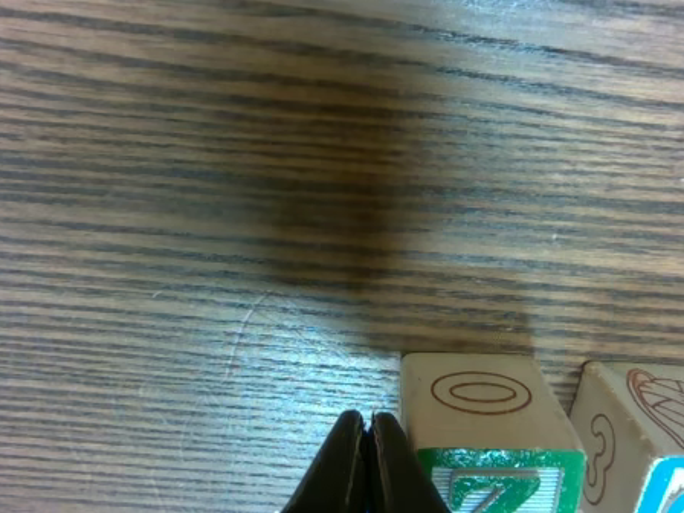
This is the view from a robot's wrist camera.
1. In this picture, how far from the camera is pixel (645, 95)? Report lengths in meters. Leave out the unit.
0.089
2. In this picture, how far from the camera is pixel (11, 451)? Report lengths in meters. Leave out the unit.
0.126
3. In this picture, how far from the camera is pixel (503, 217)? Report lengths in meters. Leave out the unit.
0.098
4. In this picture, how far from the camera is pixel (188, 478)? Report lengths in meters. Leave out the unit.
0.126
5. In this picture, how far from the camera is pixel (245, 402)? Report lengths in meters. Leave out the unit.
0.117
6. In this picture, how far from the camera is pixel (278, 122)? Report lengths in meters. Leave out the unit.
0.095
